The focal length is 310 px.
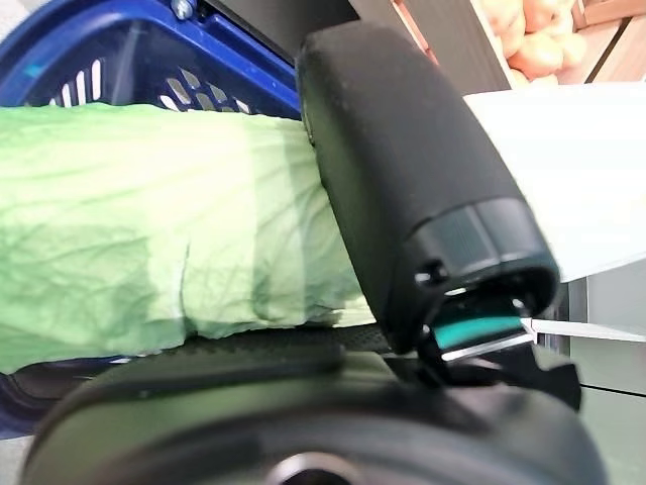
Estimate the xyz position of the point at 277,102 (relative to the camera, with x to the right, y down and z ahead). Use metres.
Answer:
(-0.041, -0.125, 0.286)

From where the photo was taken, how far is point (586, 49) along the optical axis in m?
0.392

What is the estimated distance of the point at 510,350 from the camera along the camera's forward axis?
54 mm

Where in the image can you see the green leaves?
(152,243)

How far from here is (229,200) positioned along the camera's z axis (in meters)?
0.082

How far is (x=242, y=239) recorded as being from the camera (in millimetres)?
81

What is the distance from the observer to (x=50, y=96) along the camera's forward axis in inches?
8.28

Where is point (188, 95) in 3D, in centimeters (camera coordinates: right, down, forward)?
(-12.3, -13.1, 28.3)

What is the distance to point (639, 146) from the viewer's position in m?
0.099

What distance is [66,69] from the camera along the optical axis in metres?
0.209

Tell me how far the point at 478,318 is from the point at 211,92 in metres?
0.298

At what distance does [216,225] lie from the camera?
0.266ft
